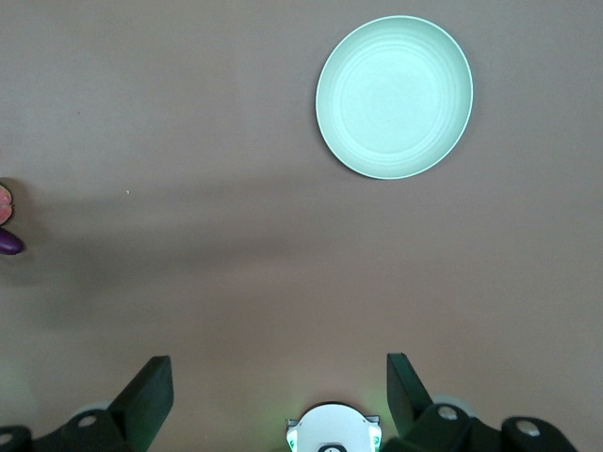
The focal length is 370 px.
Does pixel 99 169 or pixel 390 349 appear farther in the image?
pixel 390 349

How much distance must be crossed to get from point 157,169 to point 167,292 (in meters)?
0.223

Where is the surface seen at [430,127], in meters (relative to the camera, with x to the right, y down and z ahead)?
(0.191, -0.151, 0.548)

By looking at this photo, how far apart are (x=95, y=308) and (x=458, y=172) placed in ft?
2.236

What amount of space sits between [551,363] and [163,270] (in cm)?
72.3

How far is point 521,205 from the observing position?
22.81 inches

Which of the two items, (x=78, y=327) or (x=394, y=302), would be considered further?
(x=78, y=327)

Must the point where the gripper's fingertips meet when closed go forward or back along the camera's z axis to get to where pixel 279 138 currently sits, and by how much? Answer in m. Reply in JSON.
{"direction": "forward", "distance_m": 0.405}

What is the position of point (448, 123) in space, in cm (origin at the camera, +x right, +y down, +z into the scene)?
(21.5, -15.5, 54.2)

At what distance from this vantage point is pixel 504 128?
0.547 m

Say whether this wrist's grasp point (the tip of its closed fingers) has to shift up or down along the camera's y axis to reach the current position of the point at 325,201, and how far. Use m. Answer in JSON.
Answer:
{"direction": "up", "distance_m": 0.103}

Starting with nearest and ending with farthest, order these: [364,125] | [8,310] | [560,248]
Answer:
[364,125]
[560,248]
[8,310]

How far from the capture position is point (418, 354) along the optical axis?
0.668 meters

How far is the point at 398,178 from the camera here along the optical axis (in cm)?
57.7

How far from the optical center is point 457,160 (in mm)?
565

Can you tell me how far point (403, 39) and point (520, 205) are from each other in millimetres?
317

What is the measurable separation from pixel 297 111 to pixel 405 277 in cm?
32.8

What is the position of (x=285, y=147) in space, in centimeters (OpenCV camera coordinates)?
(-3.0, -12.6, 57.3)

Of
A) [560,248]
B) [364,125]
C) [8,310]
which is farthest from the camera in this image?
[8,310]

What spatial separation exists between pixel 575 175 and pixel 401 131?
281 mm

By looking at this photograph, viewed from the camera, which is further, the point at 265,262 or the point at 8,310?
the point at 8,310

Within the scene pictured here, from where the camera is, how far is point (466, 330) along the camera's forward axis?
649mm

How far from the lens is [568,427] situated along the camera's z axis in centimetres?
69.8

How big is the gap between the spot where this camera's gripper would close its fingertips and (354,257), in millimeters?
466

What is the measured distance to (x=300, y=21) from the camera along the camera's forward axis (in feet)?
1.705

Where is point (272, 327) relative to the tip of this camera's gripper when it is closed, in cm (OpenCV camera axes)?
(-4.6, 12.3, 50.3)

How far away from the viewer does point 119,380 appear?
28.34 inches
